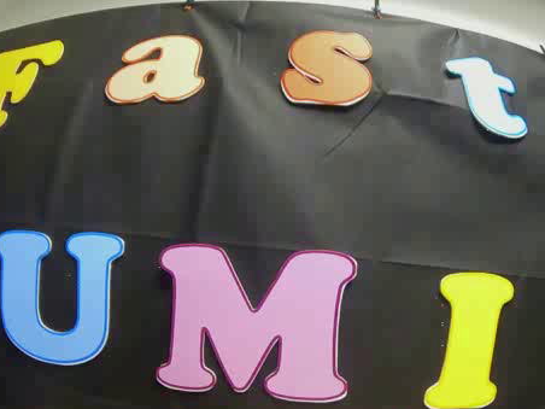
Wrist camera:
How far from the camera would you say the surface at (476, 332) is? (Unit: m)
~0.613m.

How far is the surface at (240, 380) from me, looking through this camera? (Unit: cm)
~60.4cm.

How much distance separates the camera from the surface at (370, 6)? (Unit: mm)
~1081mm.

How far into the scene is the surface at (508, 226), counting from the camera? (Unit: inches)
~27.2in.

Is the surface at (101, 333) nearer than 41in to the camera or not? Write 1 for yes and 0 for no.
1

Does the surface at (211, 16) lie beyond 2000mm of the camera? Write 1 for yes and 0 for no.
0

